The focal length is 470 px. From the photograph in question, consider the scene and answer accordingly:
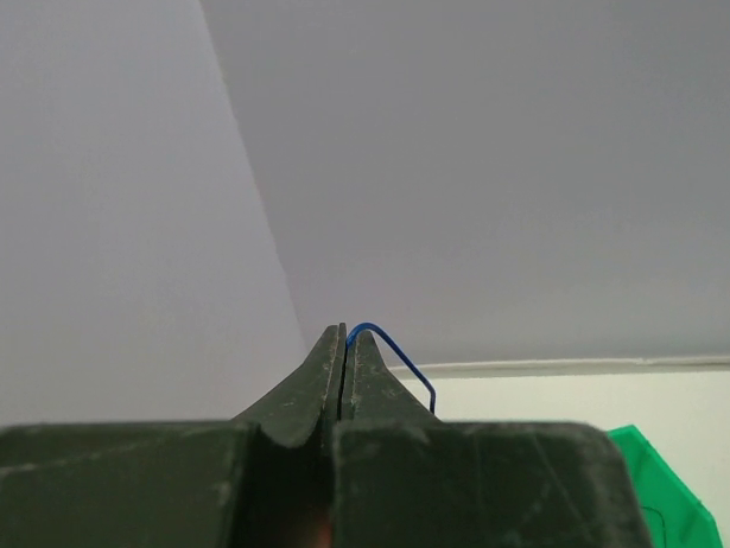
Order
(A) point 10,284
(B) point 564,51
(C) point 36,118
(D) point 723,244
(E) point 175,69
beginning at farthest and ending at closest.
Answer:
(D) point 723,244 > (B) point 564,51 > (E) point 175,69 > (C) point 36,118 > (A) point 10,284

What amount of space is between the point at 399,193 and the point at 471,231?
133mm

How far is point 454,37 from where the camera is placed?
1.980 feet

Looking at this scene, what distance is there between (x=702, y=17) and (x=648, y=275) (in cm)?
36.8

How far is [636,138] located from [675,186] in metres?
0.10

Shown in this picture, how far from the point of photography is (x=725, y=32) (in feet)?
1.84

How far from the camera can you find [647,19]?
0.56 metres

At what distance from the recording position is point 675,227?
0.70 meters

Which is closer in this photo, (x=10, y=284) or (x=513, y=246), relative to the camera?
(x=10, y=284)

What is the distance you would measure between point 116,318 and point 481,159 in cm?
52.0

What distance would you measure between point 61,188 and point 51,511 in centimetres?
42.6

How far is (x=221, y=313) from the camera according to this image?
0.62 m

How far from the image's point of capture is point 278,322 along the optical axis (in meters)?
0.80

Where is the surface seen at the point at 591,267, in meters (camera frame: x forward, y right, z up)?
(0.751, 0.370, 0.010)

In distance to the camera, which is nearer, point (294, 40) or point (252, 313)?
point (294, 40)

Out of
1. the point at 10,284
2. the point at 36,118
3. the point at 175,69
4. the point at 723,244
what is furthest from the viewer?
the point at 723,244

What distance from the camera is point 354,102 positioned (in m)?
0.67

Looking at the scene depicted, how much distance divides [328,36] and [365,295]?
16.71 inches

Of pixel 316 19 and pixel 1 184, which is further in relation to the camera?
pixel 316 19

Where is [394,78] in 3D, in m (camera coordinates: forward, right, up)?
(0.641, 0.041, 0.268)

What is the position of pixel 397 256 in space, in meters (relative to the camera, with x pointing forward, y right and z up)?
(0.794, 0.055, 0.029)

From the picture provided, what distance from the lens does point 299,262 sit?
82.7 centimetres

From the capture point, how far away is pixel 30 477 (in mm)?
31
